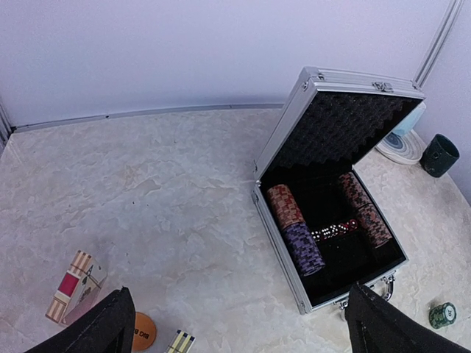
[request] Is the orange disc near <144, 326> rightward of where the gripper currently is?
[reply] Nope.
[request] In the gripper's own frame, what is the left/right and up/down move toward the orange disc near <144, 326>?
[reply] 11.3 centimeters left / 19.5 centimeters down.
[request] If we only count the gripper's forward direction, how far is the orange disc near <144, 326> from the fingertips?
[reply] 9.8 centimeters.
